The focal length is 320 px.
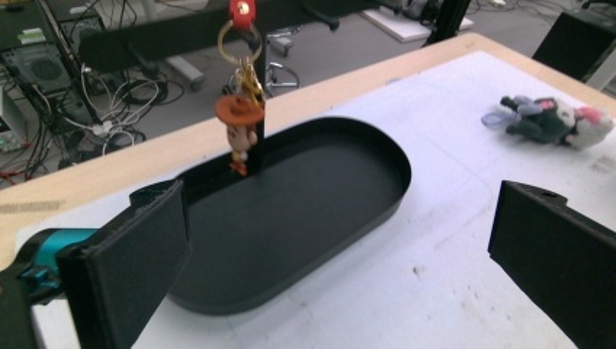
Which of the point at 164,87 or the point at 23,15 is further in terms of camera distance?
the point at 164,87

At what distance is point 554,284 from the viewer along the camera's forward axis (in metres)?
0.071

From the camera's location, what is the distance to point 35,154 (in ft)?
3.841

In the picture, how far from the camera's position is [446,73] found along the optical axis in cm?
56.6

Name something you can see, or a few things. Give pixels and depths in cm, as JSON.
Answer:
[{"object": "small cowboy-hat figure keychain", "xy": [238, 125], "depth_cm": 25.1}]

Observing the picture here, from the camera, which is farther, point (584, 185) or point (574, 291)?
point (584, 185)

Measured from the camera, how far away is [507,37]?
90.72 inches

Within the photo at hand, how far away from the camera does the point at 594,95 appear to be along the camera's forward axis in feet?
1.948

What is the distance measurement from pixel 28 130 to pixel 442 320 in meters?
1.628

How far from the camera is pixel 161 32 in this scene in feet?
0.641

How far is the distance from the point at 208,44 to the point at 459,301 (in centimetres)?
30.4

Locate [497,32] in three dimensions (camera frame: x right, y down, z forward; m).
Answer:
(1.417, -1.062, 2.341)

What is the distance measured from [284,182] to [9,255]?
27.6cm

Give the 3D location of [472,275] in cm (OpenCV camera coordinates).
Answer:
(16.2, 9.9, 30.9)

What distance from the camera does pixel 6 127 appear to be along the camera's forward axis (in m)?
1.126

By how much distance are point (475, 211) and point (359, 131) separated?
168 millimetres

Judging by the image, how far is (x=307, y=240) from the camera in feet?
1.045

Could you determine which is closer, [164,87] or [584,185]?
[584,185]
